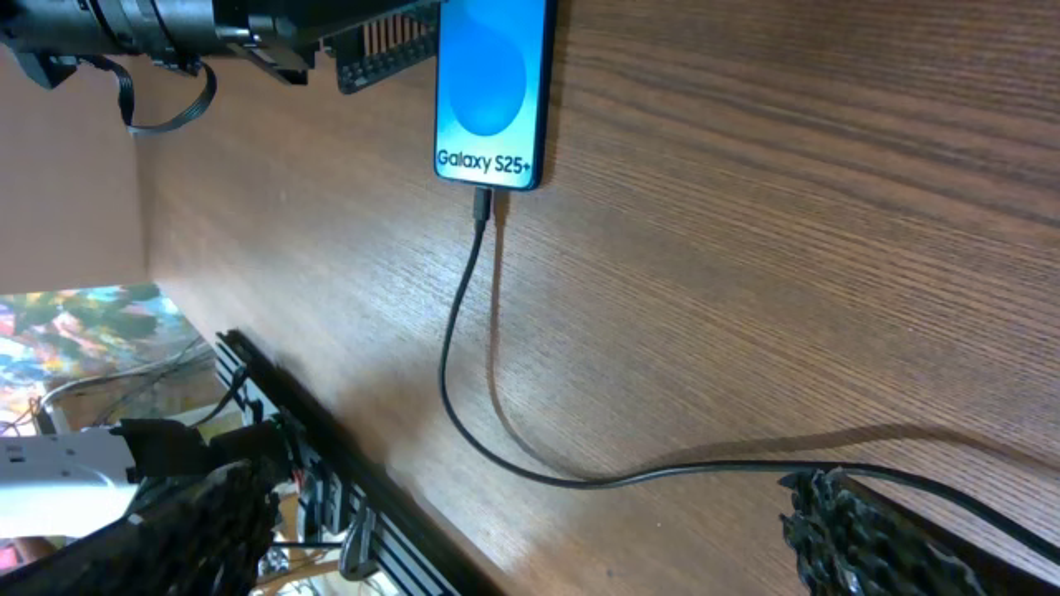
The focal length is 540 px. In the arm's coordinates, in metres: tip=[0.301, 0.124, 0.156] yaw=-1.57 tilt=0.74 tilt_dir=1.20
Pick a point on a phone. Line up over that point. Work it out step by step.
Phone: pixel (494, 33)
Spot straight below the gripper: (792, 328)
Gap right in the image ≈ -0.161 m
Gap up in the image ≈ 0.139 m
Image right, in the arm's axes = (cos(yaw), sin(yaw)) = (cos(-1.57), sin(-1.57)) = (0.001, -1.000)
Image up, in the arm's axes = (-sin(yaw), cos(yaw)) = (1.000, 0.001)
Move = gap right * image right + gap up * image up = -0.161 * (0.001, -1.000) + 0.139 * (1.000, 0.001) = (0.139, 0.161) m
New position = tip + move = (0.301, 0.124) + (0.139, 0.161) = (0.440, 0.285) m
Length of the move = sqrt(0.139^2 + 0.161^2) = 0.213 m
Lined up to begin with (within 0.02 m)? 0.213 >= 0.02, so no
